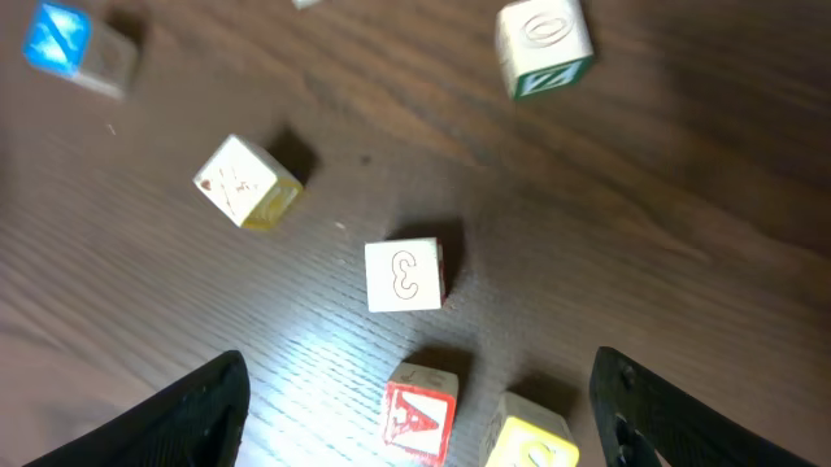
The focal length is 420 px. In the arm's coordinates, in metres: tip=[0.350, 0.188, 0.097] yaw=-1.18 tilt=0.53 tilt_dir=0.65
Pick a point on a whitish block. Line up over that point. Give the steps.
Whitish block: pixel (405, 283)
Spot straight below the gripper: (445, 323)
Offset right in the picture ~ -0.014 m
Offset up in the picture ~ 0.020 m
Picture right, in the arm's axes = (cos(yaw), sin(yaw)) = (cos(-1.18), sin(-1.18)) = (0.381, -0.925)
Picture up, in the arm's axes = (-sin(yaw), cos(yaw)) = (0.925, 0.381)
Move = offset right * picture right + offset up * picture up = -0.014 * (0.381, -0.925) + 0.020 * (0.925, 0.381) = (0.013, 0.021) m
Target = tip + move = (0.350, 0.188) + (0.013, 0.021) = (0.363, 0.209) m
Distance to move = sqrt(0.013**2 + 0.021**2) = 0.025 m
Already lined up (within 0.02 m)? 0.025 >= 0.02, so no
